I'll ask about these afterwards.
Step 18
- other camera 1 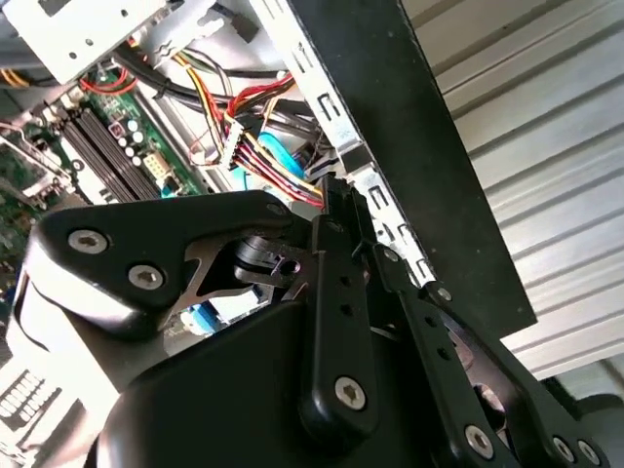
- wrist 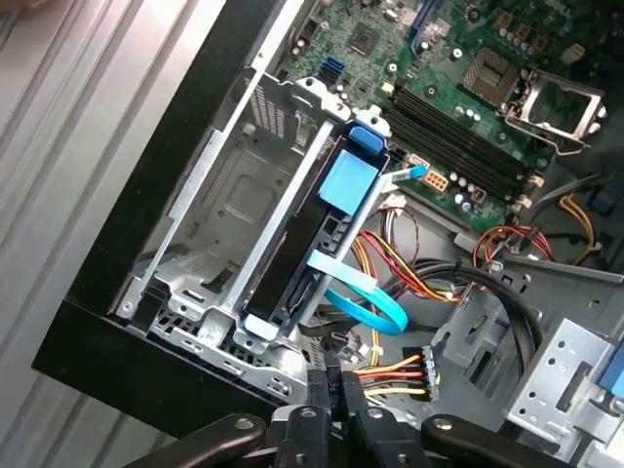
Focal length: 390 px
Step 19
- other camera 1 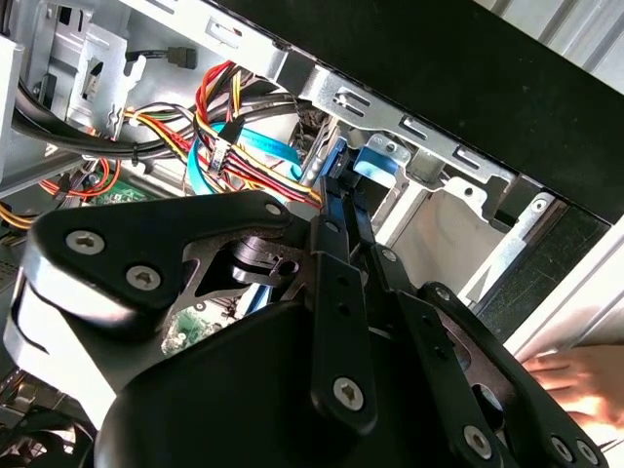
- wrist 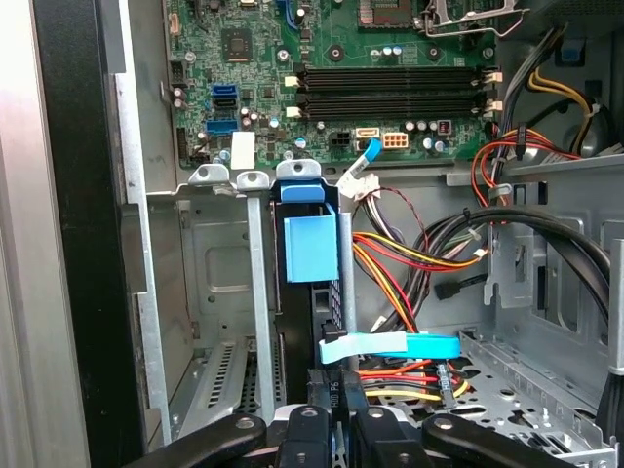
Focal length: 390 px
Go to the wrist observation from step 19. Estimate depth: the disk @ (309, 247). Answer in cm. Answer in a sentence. The camera sees the disk @ (309, 247) at a depth of 15.4 cm.
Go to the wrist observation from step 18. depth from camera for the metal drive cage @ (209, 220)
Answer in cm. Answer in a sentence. Measured from the camera, the metal drive cage @ (209, 220) is 33.7 cm away.
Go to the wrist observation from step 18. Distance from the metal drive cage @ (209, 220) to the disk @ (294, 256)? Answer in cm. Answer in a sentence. Between the disk @ (294, 256) and the metal drive cage @ (209, 220), the distance is 16.6 cm.
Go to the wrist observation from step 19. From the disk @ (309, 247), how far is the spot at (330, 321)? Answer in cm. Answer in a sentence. The distance of the disk @ (309, 247) from the spot at (330, 321) is about 3.4 cm.
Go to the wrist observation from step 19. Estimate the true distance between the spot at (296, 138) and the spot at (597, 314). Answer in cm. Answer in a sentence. The spot at (597, 314) lies at a distance from the spot at (296, 138) of about 22.0 cm.
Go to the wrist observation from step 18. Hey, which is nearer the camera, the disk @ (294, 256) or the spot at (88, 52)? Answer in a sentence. Between the disk @ (294, 256) and the spot at (88, 52), the one that comes first in depth is the disk @ (294, 256).
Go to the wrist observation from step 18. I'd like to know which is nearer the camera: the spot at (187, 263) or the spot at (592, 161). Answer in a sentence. For the spot at (187, 263) versus the spot at (592, 161), closer to the camera is the spot at (187, 263).
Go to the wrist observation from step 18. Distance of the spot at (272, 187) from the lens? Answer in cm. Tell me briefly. The spot at (272, 187) is at a depth of 33.9 cm.
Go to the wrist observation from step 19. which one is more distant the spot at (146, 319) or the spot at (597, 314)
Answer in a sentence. Of the spot at (146, 319) and the spot at (597, 314), the more remote from the camera is the spot at (597, 314).
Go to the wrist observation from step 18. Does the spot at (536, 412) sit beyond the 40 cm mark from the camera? no
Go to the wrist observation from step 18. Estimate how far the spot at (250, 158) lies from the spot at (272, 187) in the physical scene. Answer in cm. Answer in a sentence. The spot at (272, 187) and the spot at (250, 158) sit about 3.1 cm from each other.
